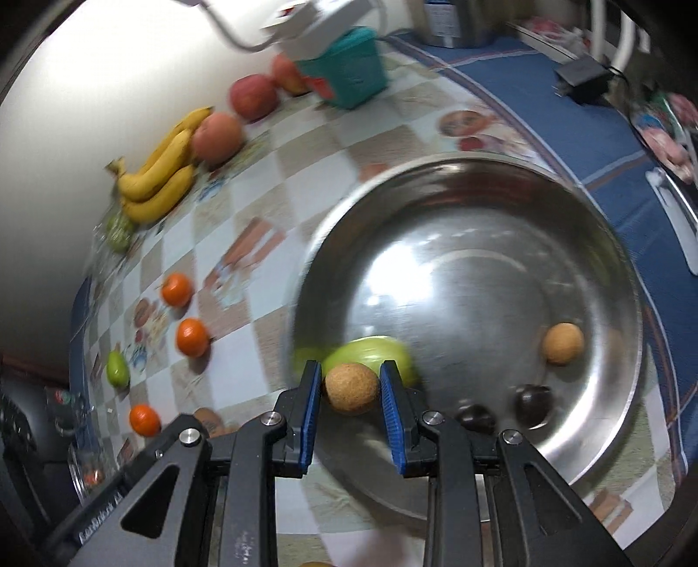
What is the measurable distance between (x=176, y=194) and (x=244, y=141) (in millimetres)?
124

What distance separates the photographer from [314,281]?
17.3 centimetres

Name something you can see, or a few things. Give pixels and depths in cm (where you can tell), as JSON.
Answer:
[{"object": "steel bowl", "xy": [611, 271]}, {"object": "brown fruit", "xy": [351, 388], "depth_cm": 10.6}]

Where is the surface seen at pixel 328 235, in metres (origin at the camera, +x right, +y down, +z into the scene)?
(-0.012, -0.042, 0.172)

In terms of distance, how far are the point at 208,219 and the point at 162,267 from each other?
0.321 ft

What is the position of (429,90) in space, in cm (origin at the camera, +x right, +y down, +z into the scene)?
(9.0, -23.1, 21.7)

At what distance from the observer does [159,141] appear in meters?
0.32

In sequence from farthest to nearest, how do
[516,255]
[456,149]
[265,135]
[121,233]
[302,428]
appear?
[121,233] > [265,135] > [456,149] > [516,255] > [302,428]

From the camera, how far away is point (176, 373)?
23.7 centimetres

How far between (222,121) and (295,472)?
36.1 cm

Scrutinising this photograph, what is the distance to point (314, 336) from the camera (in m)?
0.17

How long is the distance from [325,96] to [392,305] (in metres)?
0.26

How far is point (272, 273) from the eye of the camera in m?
0.22

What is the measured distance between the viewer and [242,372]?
20.6 cm

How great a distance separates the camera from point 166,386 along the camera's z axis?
0.786 ft

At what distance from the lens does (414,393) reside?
0.305 ft

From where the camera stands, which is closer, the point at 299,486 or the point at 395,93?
the point at 299,486

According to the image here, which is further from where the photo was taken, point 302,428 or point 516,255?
point 516,255
